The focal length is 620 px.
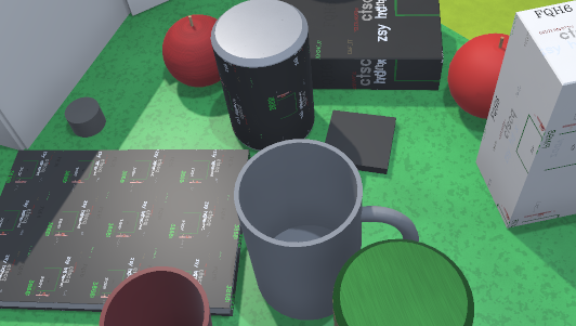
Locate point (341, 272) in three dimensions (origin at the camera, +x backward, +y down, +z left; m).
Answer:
(-0.344, 0.060, -0.029)

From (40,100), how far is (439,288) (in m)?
0.399

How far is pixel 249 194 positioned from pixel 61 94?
0.895 feet

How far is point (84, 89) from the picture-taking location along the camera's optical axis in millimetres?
597

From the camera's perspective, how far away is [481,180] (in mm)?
498

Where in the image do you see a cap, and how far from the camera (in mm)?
(84, 117), 547 mm

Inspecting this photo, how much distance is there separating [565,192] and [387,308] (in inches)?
7.59

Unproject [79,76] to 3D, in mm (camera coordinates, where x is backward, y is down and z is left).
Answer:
(-603, -85, 205)

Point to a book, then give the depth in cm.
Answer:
(108, 226), 48.4 cm

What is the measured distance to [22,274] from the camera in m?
0.465

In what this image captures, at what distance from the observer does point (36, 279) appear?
46.1 centimetres

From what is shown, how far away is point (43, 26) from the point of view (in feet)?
1.766

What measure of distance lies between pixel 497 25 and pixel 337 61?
116.3 cm

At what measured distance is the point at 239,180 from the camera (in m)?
0.385

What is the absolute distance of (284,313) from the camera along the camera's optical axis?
17.43 inches

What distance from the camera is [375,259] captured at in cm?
34.4
